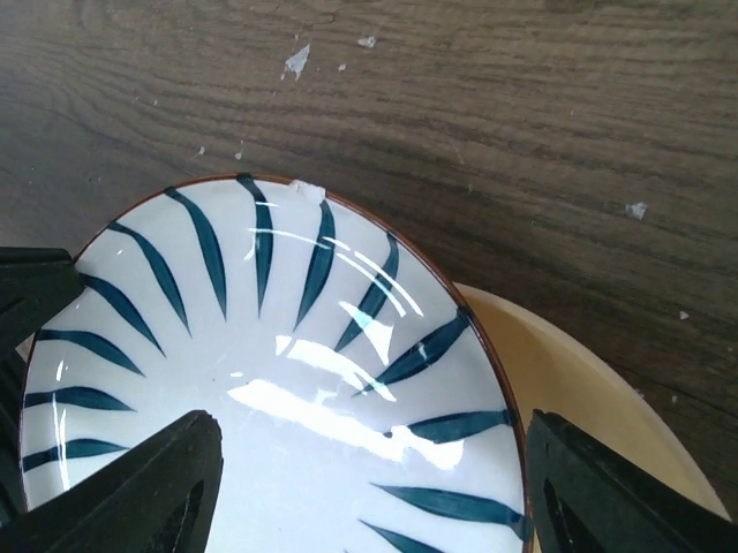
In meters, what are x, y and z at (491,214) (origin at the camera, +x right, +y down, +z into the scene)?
(0.047, -0.023, 0.168)

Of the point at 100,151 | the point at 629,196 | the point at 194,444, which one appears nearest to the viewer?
the point at 194,444

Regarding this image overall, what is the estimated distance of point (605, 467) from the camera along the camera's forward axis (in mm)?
68

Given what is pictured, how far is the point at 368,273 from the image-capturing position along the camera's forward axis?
139 mm

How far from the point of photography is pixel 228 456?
168mm

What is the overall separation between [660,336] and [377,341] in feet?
0.282

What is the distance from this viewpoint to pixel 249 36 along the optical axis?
257mm

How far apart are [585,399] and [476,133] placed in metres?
0.106

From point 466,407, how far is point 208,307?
98 mm

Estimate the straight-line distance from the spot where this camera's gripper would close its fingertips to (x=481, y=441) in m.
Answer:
0.044

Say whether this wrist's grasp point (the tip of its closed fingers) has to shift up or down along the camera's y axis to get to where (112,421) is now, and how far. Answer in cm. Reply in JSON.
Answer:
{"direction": "down", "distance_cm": 2.5}

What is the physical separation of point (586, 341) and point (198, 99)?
0.252m

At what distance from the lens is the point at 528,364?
131mm

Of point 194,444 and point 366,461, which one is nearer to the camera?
point 194,444

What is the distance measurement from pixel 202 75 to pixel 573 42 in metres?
0.213

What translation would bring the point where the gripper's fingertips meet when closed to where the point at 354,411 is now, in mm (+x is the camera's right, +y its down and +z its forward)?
(-6, 10, 53)

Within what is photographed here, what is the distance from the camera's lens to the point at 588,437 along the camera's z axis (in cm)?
7.8

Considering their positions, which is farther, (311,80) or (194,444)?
(311,80)

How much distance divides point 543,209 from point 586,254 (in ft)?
0.071

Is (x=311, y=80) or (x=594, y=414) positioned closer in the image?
(x=594, y=414)

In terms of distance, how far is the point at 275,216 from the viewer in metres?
0.146

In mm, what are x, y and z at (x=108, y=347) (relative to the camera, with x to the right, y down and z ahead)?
(-104, 29, 181)

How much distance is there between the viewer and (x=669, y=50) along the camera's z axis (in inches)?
5.70

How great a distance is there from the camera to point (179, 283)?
0.549 feet

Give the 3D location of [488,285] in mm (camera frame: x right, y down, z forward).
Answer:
(45, 3, 165)

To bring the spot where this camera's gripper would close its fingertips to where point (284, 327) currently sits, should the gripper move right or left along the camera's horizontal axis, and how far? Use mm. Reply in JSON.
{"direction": "left", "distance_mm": 30}

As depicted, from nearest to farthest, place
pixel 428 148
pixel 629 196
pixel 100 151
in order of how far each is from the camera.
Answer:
pixel 629 196, pixel 428 148, pixel 100 151
